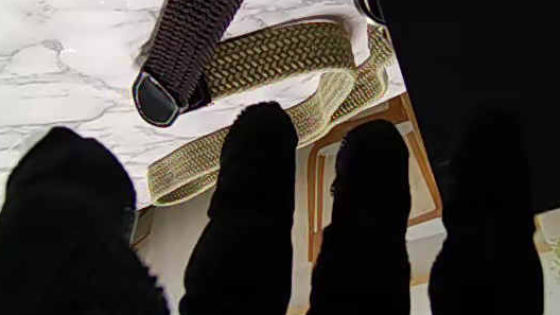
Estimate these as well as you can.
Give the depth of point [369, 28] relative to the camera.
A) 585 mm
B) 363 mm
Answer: B) 363 mm
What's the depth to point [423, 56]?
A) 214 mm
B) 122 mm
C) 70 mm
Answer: A) 214 mm
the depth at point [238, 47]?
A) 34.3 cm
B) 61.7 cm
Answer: A) 34.3 cm
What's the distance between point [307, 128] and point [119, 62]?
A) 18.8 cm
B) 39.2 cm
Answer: A) 18.8 cm
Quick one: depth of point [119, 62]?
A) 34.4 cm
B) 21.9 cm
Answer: A) 34.4 cm
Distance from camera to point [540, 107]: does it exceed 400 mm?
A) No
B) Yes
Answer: A) No
